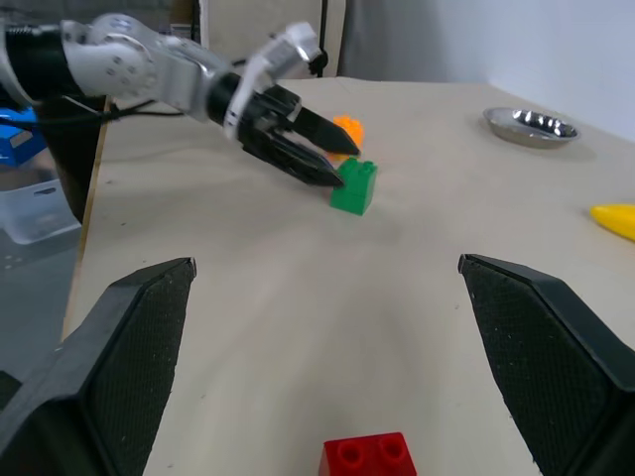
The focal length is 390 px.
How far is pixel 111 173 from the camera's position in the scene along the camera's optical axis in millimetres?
378

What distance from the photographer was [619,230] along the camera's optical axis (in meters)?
0.372

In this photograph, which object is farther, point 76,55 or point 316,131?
point 316,131

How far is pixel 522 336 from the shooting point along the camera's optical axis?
0.250 feet

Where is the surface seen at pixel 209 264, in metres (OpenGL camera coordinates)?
(-0.071, -0.020, -0.279)

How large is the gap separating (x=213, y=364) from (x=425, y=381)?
11.5 cm

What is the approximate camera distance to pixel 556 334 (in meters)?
0.067

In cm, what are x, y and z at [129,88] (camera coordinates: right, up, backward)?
(-14.8, 12.1, -32.0)

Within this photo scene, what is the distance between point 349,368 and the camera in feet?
0.708

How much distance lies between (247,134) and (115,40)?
12.3 centimetres

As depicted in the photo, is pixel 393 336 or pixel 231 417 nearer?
pixel 231 417

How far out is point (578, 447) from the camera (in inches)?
2.41

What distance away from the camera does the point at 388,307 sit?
0.847 ft

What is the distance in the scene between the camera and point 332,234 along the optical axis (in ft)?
1.066

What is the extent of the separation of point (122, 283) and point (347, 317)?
0.187 m

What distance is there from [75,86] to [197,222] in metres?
0.146

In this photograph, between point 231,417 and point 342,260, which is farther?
point 342,260

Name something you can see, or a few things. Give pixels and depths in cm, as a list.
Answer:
- orange cube [347, 130]: 43.9 cm
